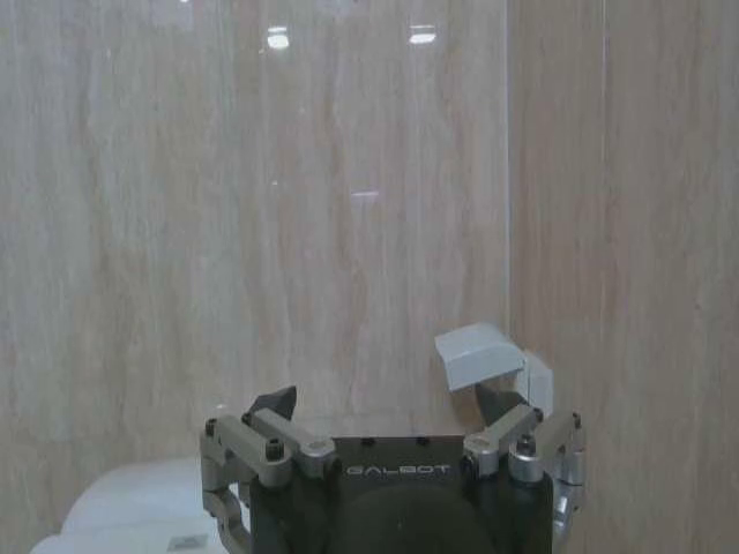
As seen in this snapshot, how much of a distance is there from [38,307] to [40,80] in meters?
0.277

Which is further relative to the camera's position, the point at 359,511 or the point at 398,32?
the point at 398,32

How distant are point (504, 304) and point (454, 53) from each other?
32.9cm

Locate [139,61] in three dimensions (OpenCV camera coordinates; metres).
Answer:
(-0.373, -0.266, 0.598)

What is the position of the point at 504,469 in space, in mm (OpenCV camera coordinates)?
(49, 52, 138)

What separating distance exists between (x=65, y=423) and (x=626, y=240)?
85.6 cm

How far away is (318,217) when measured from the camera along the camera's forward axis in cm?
63.0

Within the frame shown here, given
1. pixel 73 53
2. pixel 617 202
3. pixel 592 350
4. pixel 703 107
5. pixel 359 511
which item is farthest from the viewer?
pixel 73 53

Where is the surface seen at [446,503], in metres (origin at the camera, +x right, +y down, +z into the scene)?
(0.024, 0.053, 0.118)

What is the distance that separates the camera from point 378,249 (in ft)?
2.100

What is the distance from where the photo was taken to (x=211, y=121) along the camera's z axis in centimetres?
60.8

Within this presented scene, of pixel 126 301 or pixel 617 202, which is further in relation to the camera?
pixel 126 301

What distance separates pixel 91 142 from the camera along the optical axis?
1.983ft

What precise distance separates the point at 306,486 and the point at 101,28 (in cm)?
71.7

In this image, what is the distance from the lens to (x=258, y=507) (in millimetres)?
123

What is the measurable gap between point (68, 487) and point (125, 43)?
575 millimetres

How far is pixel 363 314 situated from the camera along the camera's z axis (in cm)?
64.9

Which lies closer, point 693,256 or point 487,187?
point 693,256

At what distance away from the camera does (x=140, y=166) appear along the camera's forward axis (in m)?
0.609

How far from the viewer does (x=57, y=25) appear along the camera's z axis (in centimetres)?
59.5

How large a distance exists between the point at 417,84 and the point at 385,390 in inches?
15.54

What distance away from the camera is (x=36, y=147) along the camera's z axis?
604 mm

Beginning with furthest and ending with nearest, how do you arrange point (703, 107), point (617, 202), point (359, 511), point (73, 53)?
1. point (73, 53)
2. point (617, 202)
3. point (703, 107)
4. point (359, 511)
